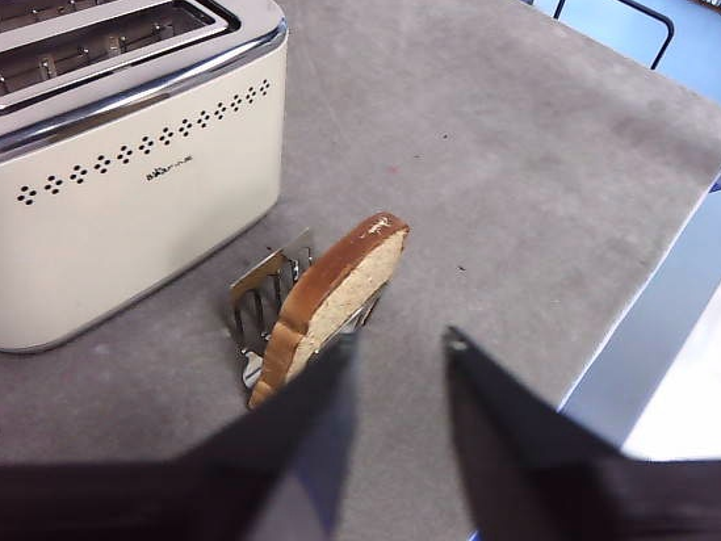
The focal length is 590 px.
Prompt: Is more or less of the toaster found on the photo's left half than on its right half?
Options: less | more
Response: more

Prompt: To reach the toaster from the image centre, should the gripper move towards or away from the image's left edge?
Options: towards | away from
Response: towards

